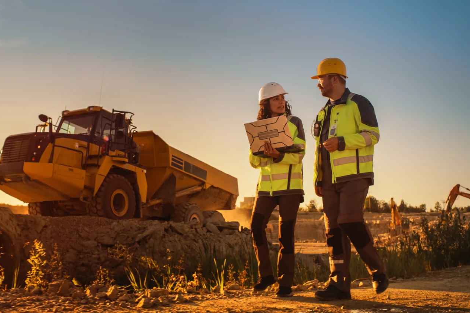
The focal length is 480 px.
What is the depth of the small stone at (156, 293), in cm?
459.0
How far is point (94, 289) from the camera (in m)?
4.918
